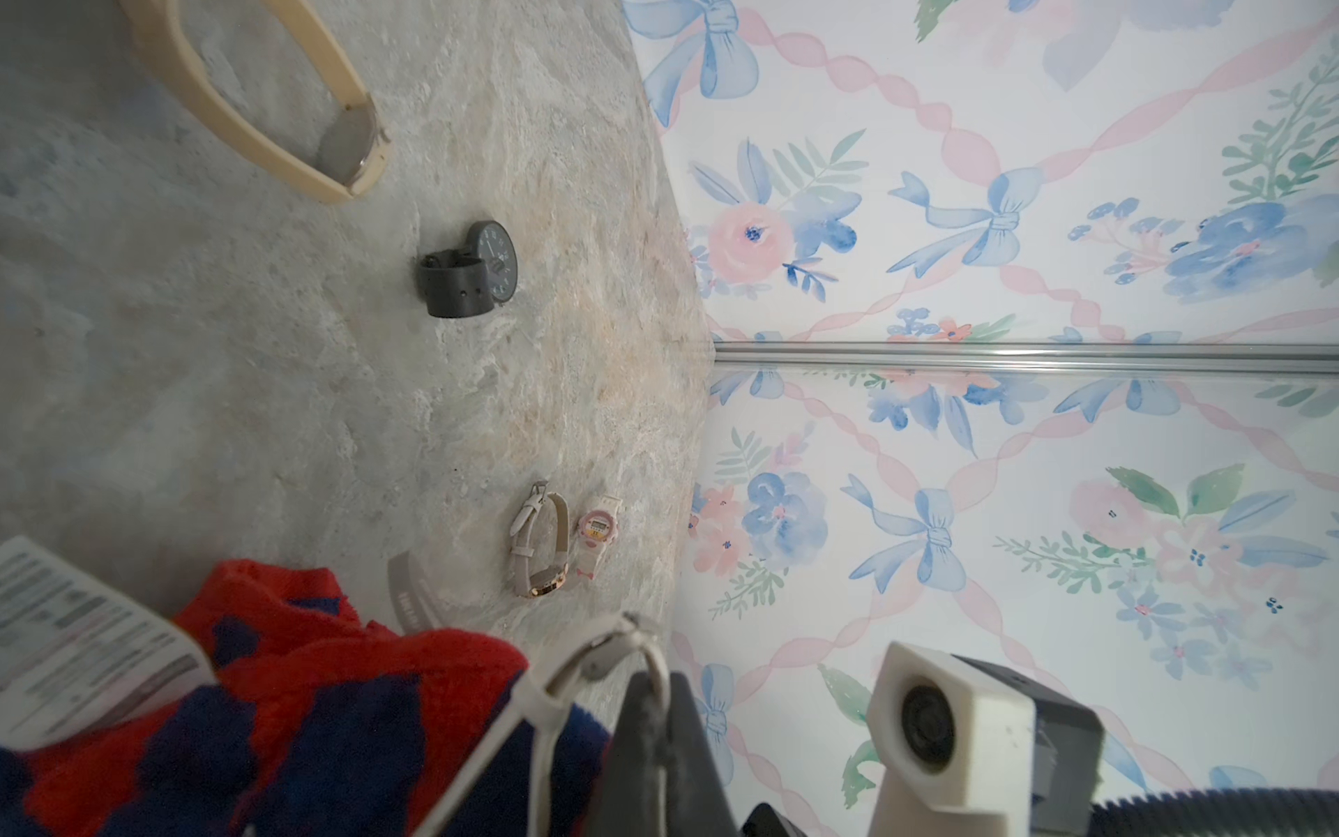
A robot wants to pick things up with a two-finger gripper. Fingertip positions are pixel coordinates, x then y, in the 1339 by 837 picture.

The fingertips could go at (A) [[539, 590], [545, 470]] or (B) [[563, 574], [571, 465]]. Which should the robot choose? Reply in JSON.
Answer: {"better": "A", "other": "misses"}

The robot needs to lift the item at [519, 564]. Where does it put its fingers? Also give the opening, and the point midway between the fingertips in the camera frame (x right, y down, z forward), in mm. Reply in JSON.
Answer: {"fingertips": [[510, 610], [561, 484]], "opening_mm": 86, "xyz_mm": [-83, 73, 318]}

